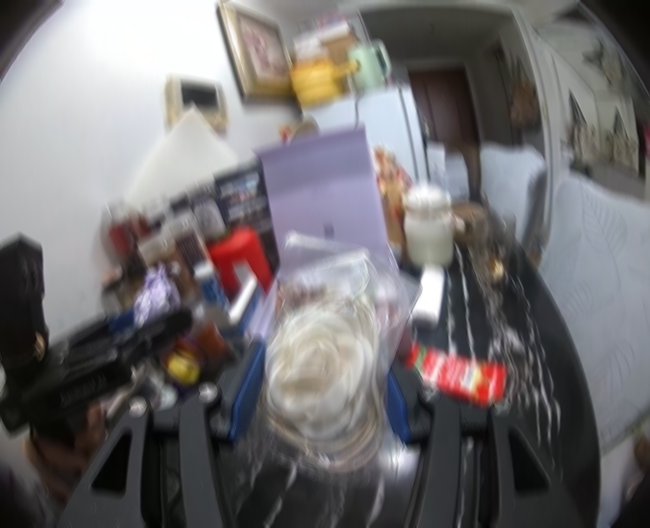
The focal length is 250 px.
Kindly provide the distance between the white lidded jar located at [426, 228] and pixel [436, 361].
0.239 m

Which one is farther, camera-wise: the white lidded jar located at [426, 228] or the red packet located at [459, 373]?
the white lidded jar

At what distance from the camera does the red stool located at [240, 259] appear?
0.422 m

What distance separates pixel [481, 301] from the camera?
0.355 m

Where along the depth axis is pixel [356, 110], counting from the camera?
0.910 m

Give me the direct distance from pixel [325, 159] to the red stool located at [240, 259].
0.260 m

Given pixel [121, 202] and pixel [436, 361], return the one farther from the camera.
pixel [121, 202]

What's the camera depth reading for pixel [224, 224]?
0.427 m

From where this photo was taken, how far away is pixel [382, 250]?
0.480 m

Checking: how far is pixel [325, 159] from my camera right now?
0.466 m

